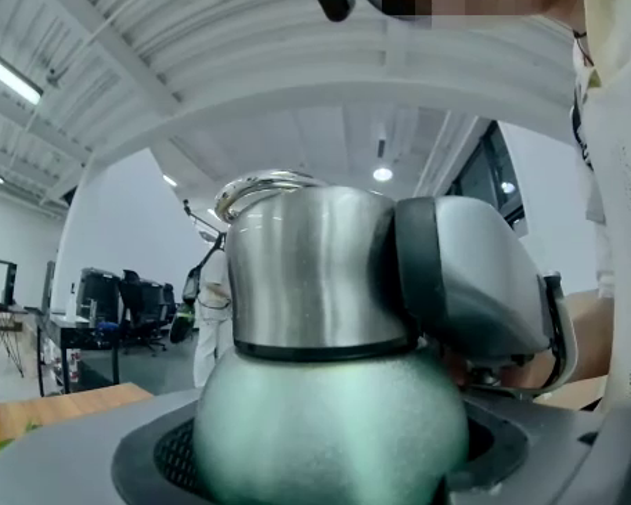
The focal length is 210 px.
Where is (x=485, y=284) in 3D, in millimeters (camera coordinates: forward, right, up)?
(46, 45, -7)

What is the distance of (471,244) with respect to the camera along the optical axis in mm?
48

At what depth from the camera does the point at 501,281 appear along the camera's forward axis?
46 millimetres

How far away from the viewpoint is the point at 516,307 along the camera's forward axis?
0.045 m

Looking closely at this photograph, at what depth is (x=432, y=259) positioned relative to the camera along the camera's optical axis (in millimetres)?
49

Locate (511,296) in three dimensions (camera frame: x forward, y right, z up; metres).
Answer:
(0.045, 0.056, -0.011)

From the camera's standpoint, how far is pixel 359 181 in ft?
12.447

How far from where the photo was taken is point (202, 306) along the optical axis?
45.93 inches

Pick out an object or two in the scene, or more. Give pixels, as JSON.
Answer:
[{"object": "green-tinted steel travel cup", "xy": [328, 411]}]

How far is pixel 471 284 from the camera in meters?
0.046

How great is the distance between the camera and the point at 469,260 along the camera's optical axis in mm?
47
